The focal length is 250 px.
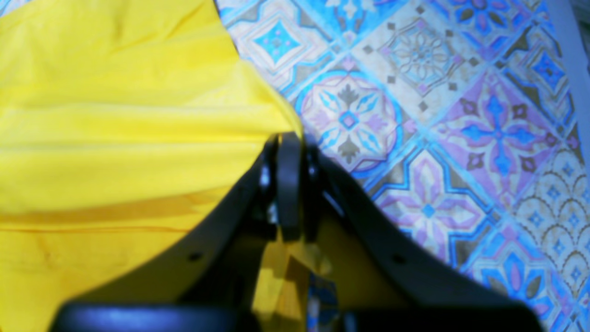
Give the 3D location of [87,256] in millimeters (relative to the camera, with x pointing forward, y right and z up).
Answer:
(151, -126, -54)

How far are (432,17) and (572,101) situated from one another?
143 mm

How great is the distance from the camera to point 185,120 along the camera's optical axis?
0.167 meters

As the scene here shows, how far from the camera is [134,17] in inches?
8.05

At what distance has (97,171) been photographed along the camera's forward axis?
0.513 ft

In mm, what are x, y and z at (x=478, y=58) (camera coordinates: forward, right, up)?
(221, 161, 95)

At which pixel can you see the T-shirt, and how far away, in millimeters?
(115,129), 165 millimeters

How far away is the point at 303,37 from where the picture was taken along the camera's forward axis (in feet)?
0.702

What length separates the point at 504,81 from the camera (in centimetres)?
21.8

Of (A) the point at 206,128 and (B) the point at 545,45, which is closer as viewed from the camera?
(A) the point at 206,128

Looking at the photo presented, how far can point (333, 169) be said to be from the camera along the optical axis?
0.298ft

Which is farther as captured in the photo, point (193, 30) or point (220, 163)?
point (193, 30)

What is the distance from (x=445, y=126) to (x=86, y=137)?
0.855 feet

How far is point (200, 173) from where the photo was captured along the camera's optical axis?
0.527 ft

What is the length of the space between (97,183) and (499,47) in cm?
33.5

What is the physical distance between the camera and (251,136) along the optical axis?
0.168 meters

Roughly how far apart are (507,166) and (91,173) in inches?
11.78
